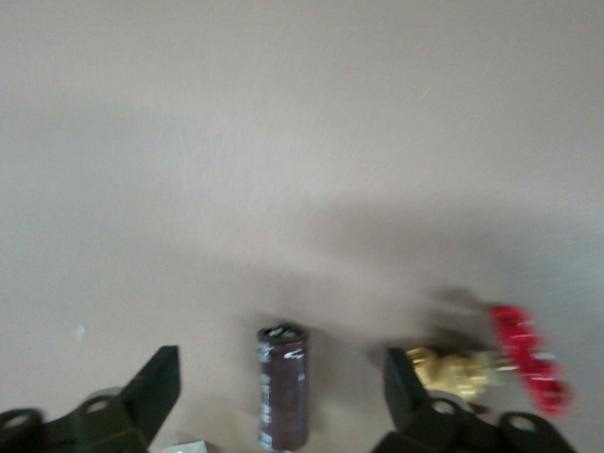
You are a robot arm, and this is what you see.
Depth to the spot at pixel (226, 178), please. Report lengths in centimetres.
The spot at pixel (226, 178) sits about 21.7 cm away.
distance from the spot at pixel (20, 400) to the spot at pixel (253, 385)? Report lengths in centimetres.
Around 17.0 cm.
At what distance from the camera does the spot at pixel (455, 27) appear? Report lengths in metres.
Somewhere near 0.191 m.
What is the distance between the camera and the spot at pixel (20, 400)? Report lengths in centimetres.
I'd say 25.2 cm.
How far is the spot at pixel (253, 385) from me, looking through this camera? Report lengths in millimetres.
Looks like 222 mm.
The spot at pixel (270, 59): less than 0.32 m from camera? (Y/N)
Y.
